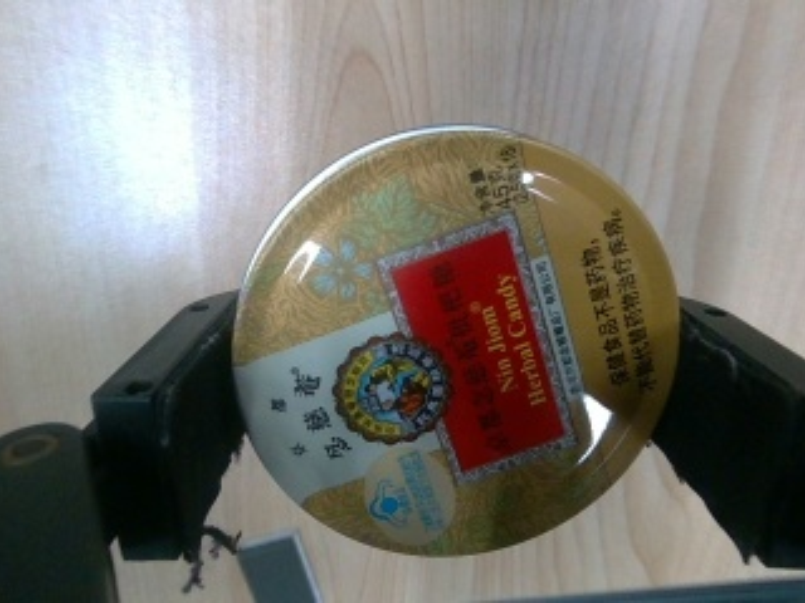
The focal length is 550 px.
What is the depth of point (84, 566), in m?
0.048
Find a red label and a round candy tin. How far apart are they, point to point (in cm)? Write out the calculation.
Red label: pixel (461, 287), depth ≈ 7.8 cm
Round candy tin: pixel (456, 335), depth ≈ 7.9 cm
Offset across the image ≈ 0.7 cm
Depth offset = 7.9 - 7.8 = 0.1 cm
Straight-line distance = √(offset across the image² + depth offset²) = √(0.7² + 0.1²) = 0.7 cm
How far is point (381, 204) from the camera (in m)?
0.074
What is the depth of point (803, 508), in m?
0.069
